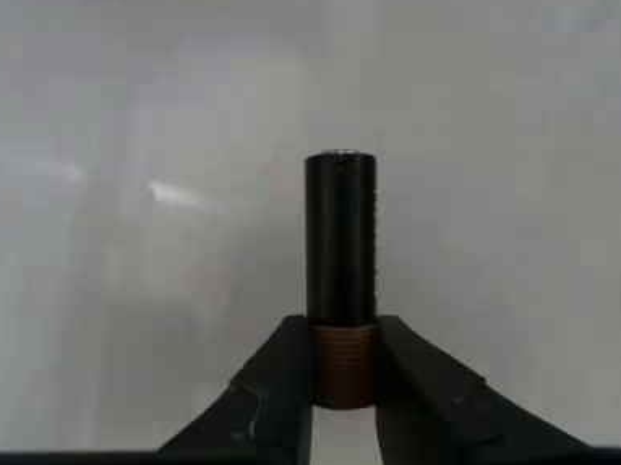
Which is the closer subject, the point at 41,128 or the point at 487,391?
the point at 487,391

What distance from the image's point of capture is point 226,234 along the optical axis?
132 millimetres

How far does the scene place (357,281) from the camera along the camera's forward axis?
94mm

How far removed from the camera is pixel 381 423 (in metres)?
0.089

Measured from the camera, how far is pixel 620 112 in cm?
13.6

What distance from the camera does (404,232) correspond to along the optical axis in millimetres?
133

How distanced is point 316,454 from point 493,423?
76 millimetres

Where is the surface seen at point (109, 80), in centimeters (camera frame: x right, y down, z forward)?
(-5.1, -3.9, 13.3)

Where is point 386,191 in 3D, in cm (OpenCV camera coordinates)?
(1.9, -1.0, 13.3)

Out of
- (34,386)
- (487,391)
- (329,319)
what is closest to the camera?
(487,391)

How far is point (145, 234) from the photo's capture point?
0.430 ft

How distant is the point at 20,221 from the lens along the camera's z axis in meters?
0.131

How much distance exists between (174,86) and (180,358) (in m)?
0.069

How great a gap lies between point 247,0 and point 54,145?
6.1 centimetres

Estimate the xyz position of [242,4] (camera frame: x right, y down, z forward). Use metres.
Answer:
(-0.017, -0.058, 0.135)

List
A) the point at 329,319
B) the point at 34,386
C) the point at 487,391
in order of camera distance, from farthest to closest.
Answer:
1. the point at 34,386
2. the point at 329,319
3. the point at 487,391

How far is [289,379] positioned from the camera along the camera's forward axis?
0.245 ft

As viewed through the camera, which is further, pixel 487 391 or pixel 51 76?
pixel 51 76

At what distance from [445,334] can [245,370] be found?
0.069m

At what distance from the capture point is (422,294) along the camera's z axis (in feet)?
0.434

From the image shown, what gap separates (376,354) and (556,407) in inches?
2.68

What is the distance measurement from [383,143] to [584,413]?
3.30 inches

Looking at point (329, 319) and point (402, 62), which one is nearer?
point (329, 319)
